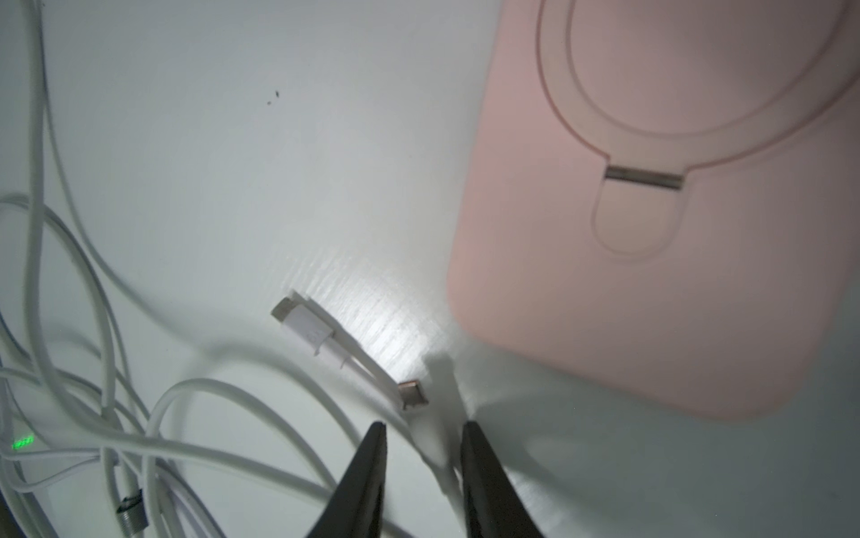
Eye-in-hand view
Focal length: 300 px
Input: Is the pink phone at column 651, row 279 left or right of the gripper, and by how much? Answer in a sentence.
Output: The lateral shift required before the jaws line up with the pink phone at column 651, row 279 is 2.0 inches to the right.
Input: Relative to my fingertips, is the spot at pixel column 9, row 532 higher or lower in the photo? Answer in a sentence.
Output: In the photo, the spot at pixel column 9, row 532 appears lower than the fingertips.
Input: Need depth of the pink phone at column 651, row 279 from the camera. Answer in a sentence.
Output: From the look of it, the pink phone at column 651, row 279 is 2.7 inches from the camera.
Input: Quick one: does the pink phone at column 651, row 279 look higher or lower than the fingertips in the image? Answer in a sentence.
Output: The pink phone at column 651, row 279 is higher in the image.
